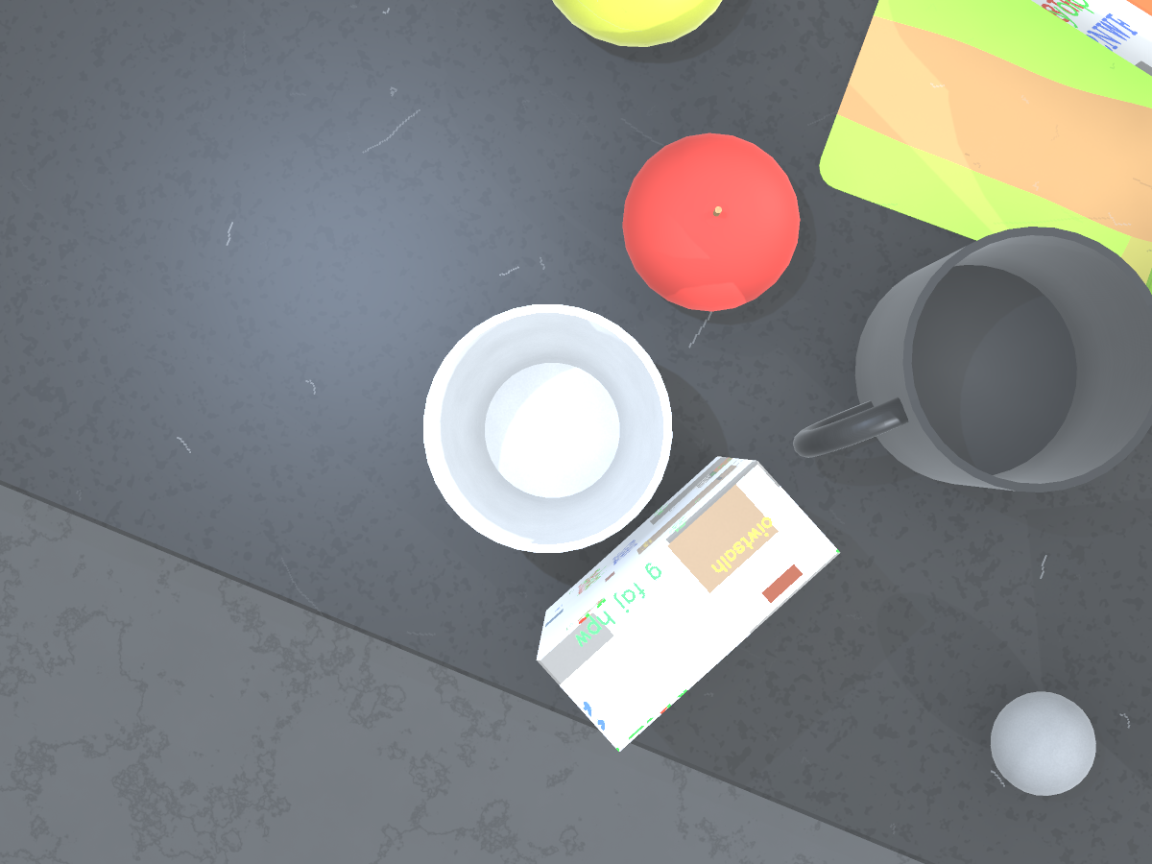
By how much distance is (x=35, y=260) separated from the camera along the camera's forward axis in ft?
2.522

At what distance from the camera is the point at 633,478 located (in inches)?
27.38

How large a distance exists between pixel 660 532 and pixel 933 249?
0.637ft

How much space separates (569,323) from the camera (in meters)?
0.674

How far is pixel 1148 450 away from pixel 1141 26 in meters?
0.166

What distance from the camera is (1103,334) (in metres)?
0.718

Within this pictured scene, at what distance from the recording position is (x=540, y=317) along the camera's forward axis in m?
0.666

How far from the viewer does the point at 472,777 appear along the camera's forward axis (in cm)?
169.5

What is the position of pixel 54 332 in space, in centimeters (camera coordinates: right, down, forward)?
(-20.8, -4.0, 76.9)

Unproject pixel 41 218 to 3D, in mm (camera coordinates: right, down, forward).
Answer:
(-213, -85, 769)

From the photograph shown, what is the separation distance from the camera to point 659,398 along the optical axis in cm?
66.0

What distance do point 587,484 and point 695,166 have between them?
0.136 m

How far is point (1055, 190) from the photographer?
0.767 meters

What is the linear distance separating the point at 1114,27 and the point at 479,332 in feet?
0.922

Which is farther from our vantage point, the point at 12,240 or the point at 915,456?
the point at 12,240

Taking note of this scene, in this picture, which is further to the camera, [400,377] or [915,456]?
[400,377]
